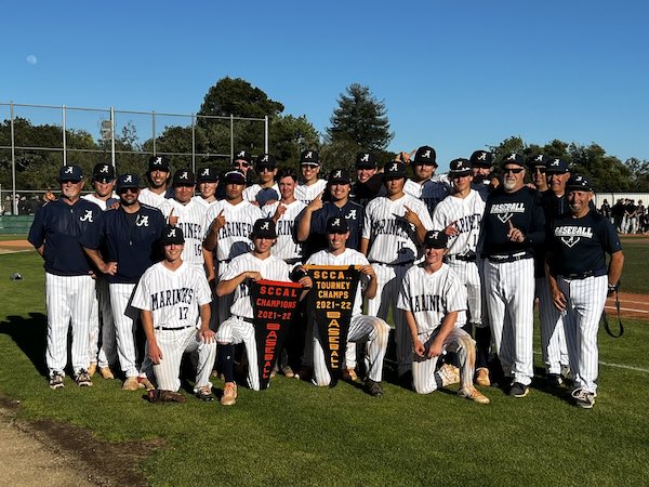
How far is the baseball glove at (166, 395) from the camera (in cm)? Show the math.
Endpoints: (145, 396), (183, 396)
Real size ≈ 33.6 cm
Apparent size = 183 - 145 = 38 px
Focal length ≈ 670 px
Depth = focal length · real size / apparent size = 670 · 33.6 / 38 = 592.4 cm
